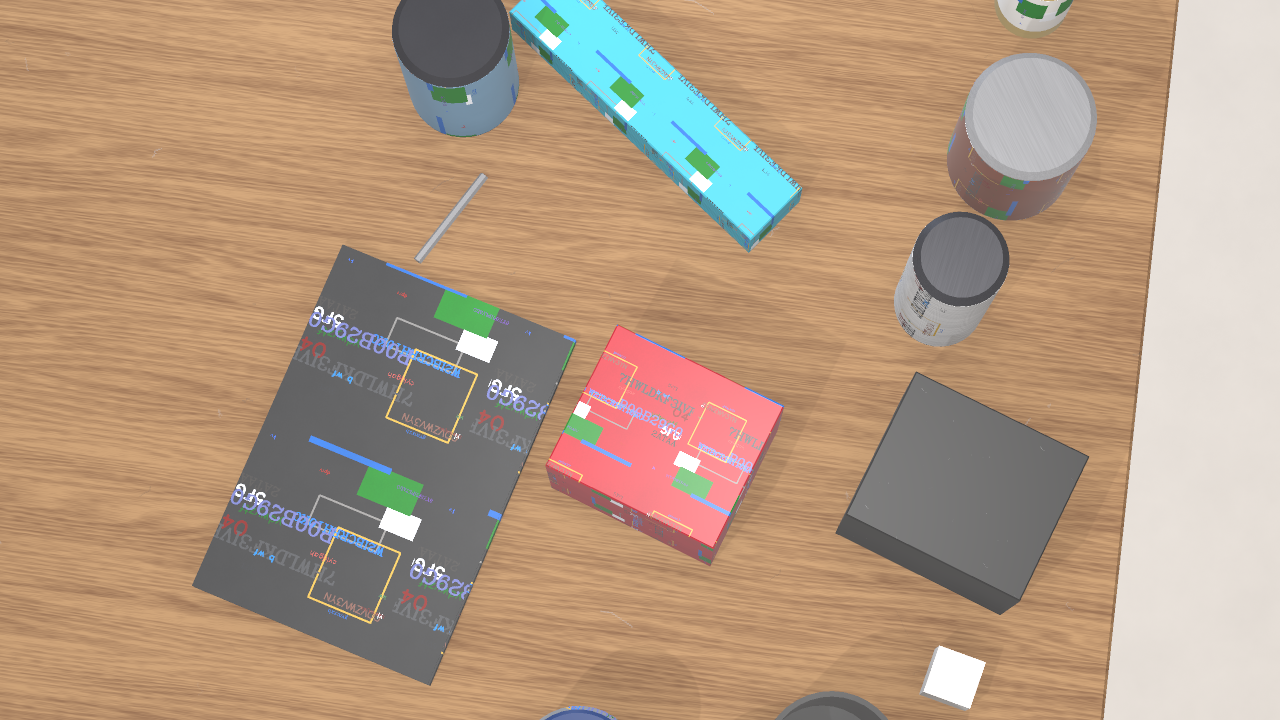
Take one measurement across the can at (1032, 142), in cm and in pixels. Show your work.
True span ≈ 7.1 cm
Opposite edges: (963, 108), (1078, 165)
Span in the image = √((1078 - 963)² + (165 - 108)²) = 128 px
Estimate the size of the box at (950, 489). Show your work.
True span ≈ 10.7 cm
Opposite edges: (875, 452), (1049, 538)
Span in the image = √((1049 - 875)² + (538 - 452)²) = 194 px
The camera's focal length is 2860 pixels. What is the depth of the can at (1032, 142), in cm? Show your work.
Distance from the camera = focal length × true span / span in the image = 2860 × 7.1 / 128 = 158.6 cm
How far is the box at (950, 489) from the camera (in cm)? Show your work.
Distance from the camera = focal length × true span / span in the image = 2860 × 10.7 / 194 = 157.7 cm
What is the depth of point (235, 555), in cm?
166.3
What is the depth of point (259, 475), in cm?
167.1
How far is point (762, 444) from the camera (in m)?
1.583
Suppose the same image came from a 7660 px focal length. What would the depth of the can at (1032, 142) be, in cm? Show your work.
Distance from the camera = focal length × true span / span in the image = 7660 × 7.1 / 128 = 424.9 cm
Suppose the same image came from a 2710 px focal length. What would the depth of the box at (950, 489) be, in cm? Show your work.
Distance from the camera = focal length × true span / span in the image = 2710 × 10.7 / 194 = 149.5 cm
